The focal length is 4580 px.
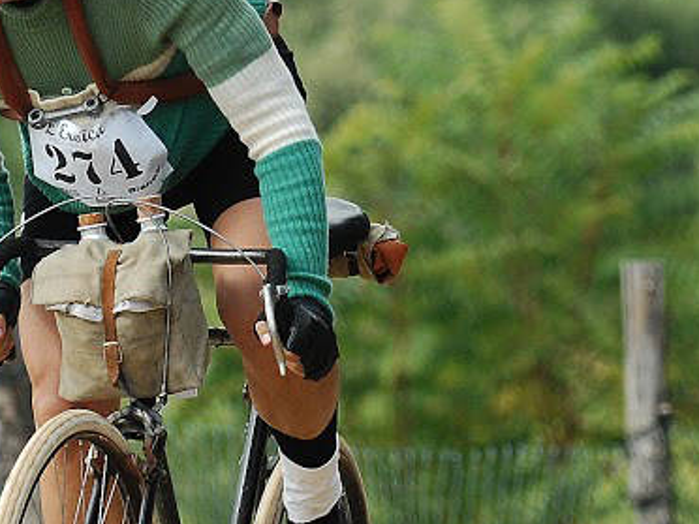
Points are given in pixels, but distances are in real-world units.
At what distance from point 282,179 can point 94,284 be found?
0.40 meters

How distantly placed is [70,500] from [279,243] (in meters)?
0.56

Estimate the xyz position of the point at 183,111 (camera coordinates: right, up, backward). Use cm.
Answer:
(-30, 27, -820)

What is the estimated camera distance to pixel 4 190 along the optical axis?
27.8 ft

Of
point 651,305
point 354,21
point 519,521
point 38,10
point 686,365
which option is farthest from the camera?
point 354,21

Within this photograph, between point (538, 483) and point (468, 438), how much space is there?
1326 cm

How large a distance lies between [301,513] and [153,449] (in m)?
0.77

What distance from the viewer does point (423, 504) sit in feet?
61.4

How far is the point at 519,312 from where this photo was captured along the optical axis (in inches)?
1332

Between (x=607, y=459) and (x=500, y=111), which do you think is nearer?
(x=607, y=459)

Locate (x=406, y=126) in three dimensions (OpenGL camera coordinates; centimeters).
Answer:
(43, 102, -3445)

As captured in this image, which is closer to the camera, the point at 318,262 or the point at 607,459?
the point at 318,262

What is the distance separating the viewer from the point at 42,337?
8.02 metres

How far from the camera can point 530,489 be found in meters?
19.4

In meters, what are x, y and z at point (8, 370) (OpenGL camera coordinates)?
(-0.96, -0.31, -12.93)

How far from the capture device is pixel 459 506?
18751mm

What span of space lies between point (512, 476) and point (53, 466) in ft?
38.1

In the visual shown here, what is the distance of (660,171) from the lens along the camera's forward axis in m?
36.9

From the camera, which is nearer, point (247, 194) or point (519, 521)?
point (247, 194)

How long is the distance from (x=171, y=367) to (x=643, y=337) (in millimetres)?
8943

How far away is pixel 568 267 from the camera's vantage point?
34.7 meters

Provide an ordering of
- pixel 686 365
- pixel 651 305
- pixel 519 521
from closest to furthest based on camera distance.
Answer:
pixel 651 305, pixel 519 521, pixel 686 365

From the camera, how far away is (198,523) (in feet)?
55.2
